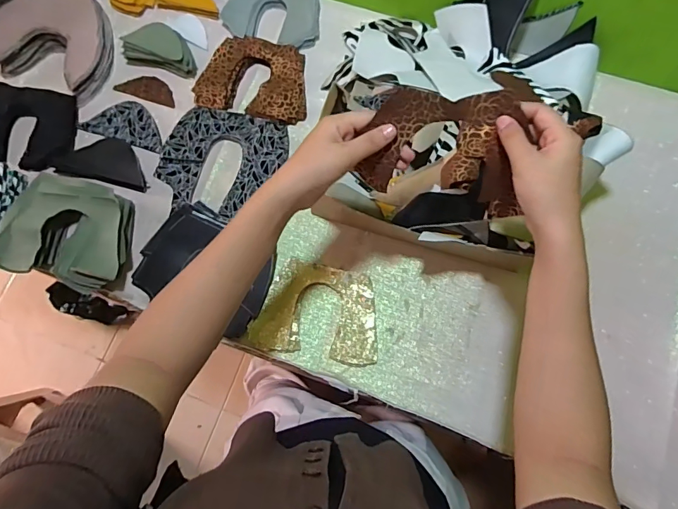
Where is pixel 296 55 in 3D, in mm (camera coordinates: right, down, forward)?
(-69, -321, 698)

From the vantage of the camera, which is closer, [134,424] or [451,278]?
[134,424]

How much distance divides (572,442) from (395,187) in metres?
0.35

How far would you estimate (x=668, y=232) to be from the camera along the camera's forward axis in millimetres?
610

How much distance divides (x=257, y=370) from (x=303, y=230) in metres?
0.71

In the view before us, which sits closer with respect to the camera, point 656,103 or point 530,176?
point 530,176

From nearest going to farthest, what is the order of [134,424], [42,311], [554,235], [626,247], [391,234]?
[134,424]
[554,235]
[391,234]
[626,247]
[42,311]

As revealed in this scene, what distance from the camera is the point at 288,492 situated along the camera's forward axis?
0.912ft

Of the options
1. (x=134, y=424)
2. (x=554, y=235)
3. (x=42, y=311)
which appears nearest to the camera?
(x=134, y=424)

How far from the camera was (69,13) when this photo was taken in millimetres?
690

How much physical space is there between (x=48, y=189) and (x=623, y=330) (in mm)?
830

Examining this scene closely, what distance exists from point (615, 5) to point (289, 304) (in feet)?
2.00

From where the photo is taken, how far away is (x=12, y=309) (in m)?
1.35

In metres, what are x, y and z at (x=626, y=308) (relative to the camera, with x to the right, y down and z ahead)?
(0.399, 0.075, 0.601)

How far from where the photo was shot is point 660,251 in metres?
0.61

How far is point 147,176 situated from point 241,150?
0.492ft

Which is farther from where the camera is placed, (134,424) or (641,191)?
(641,191)

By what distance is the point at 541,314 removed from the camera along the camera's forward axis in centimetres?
37.0

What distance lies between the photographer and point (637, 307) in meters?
0.60

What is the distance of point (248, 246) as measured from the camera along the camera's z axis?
1.255ft

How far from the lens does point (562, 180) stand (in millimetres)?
345

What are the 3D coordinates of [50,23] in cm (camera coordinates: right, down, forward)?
(-46.4, -37.0, 69.4)

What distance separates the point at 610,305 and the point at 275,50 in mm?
634
